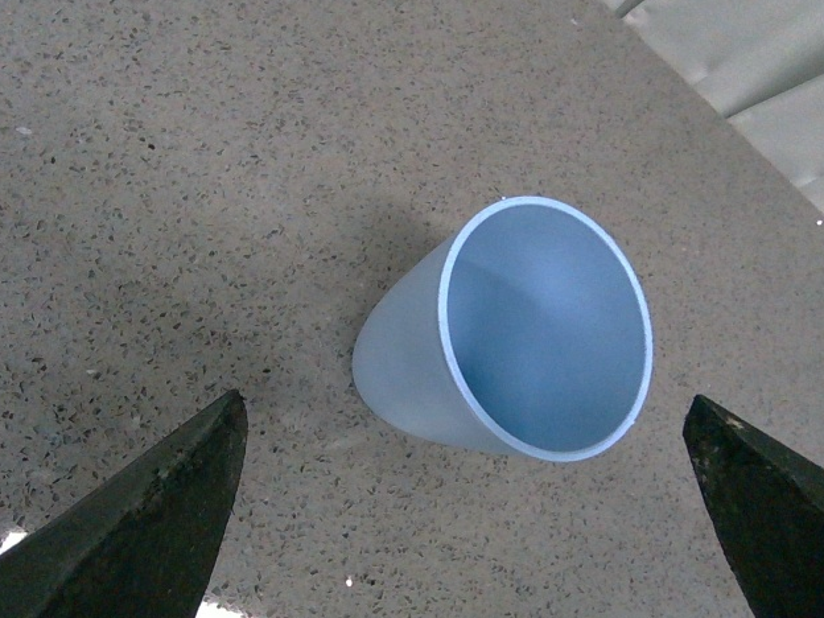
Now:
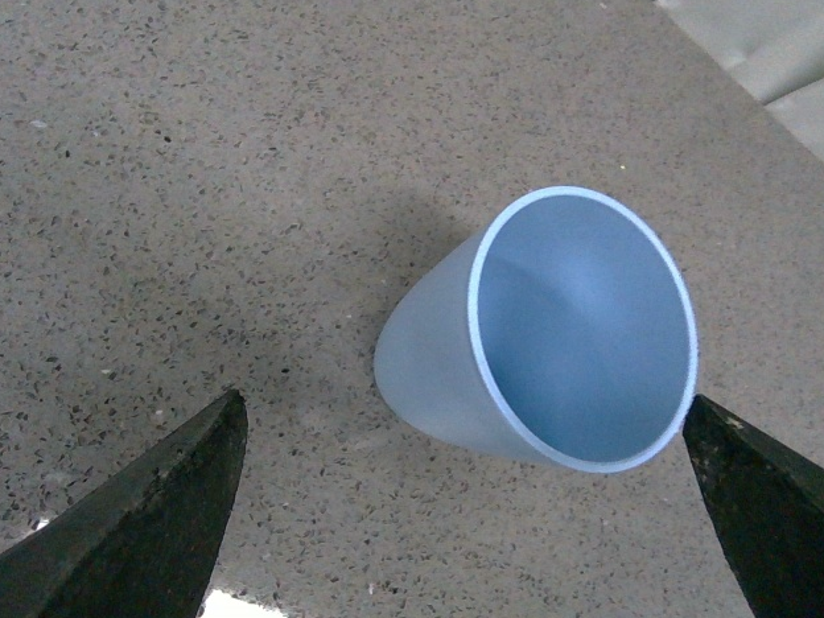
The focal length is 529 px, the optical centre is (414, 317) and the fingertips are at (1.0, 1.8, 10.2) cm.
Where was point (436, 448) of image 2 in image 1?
[412, 445]
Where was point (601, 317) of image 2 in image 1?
[566, 319]
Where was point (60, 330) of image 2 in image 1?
[45, 332]
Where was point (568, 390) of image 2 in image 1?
[535, 387]
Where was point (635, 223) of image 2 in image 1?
[596, 232]
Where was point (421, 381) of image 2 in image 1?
[396, 380]
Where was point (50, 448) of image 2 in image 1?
[36, 446]
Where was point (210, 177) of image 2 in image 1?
[193, 184]
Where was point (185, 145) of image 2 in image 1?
[169, 153]
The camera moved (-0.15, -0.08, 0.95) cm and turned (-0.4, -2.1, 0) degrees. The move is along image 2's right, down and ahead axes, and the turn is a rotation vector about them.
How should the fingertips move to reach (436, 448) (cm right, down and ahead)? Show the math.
In image 1: (412, 445)
Lens distortion: small
Corrected for the turn = (412, 445) rotated by (0.4, 2.1, 0) degrees = (431, 441)
Shift in y = 441 - 448 = -7 px, too small to triangulate
Estimated depth ≈ 22.6 cm
Right of the camera = (x - centre x) × depth / focal length = (436 - 414) × 22.6 / 529 = 0.9 cm
Down from the camera = (y - centre y) × depth / focal length = (448 - 317) × 22.6 / 529 = 5.6 cm
From the fingertips = (right, down, depth) - fingertips = (0.9, 5.6, 22.6) - (1.0, 1.8, 10.2) = (-0.1, 3.8, 12.4) cm
Is that point where the fingertips would close? no
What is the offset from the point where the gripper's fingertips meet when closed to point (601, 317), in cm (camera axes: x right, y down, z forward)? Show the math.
In image 1: (566, 319)
Lens distortion: small
Corrected for the turn = (566, 319) rotated by (0.4, 2.1, 0) degrees = (587, 315)
Shift in x = 587 - 601 = -14 px
Pixels from centre = 587 - 414 = 173 px
Depth = (focal length × move right - pixels from centre × move ahead) / shift = (529 × (-0.15) - 173 × 0.95) / (-14) = (-79.35 - 164.35) / (-14) = -243.7 / (-14) = 17.4 cm
Right of the camera = (x - centre x) × depth / focal length = (601 - 414) × 17.4 / 529 = 6.2 cm
Down from the camera = (y - centre y) × depth / focal length = (317 - 317) × 17.4 / 529 = 0.0 cm
From the fingertips = (right, down, depth) - fingertips = (6.2, 0.0, 17.4) - (1.0, 1.8, 10.2) = (5.2, -1.8, 7.2) cm
Is that point where the fingertips would close? no
